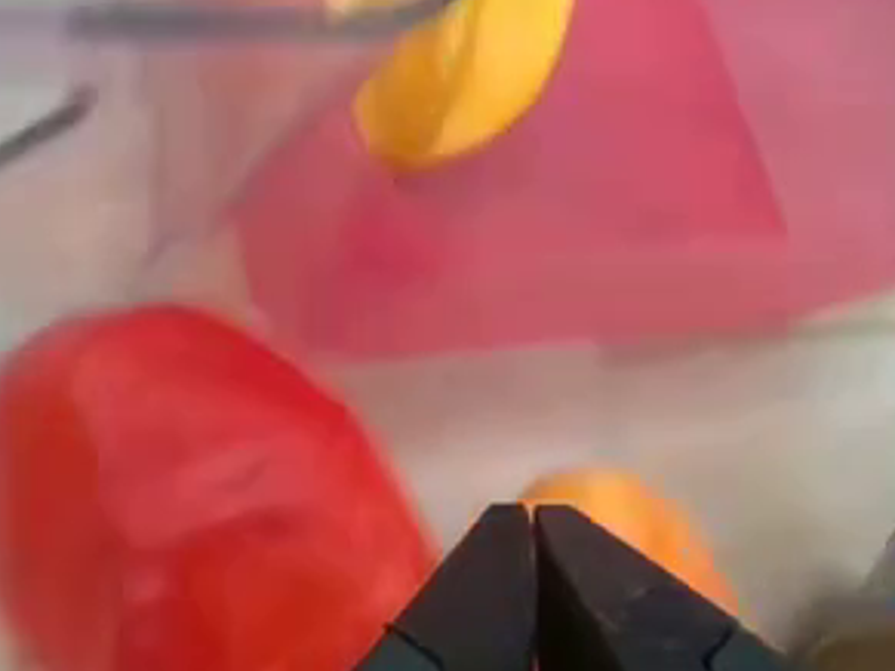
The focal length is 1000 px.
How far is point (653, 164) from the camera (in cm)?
27.3
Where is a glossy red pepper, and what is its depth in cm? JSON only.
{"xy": [182, 534], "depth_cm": 13.5}
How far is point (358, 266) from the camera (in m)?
0.161
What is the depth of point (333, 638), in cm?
13.4
